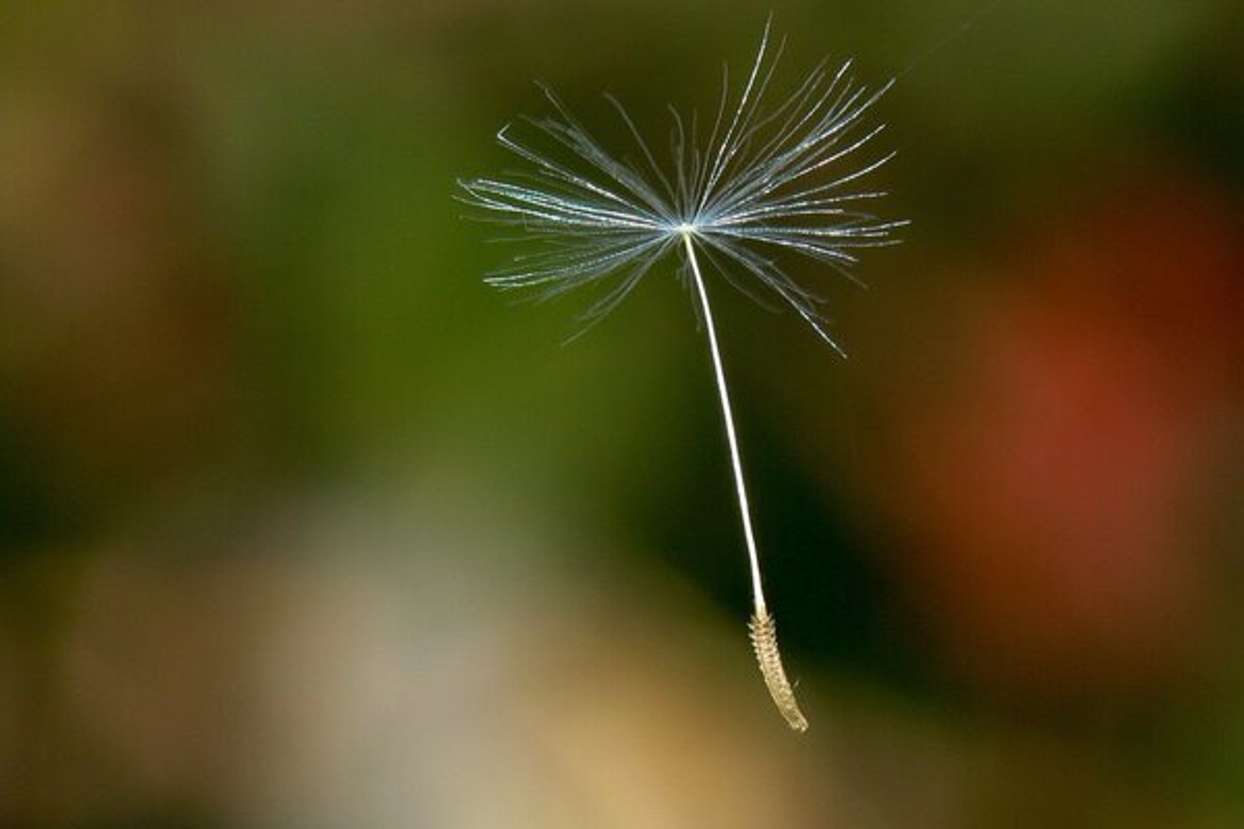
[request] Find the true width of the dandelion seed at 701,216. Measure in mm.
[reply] 10 mm
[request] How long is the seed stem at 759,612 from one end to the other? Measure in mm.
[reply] 13 mm
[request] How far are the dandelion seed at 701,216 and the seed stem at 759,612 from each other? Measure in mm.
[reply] 10 mm
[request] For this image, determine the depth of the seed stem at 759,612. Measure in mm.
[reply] 47 mm
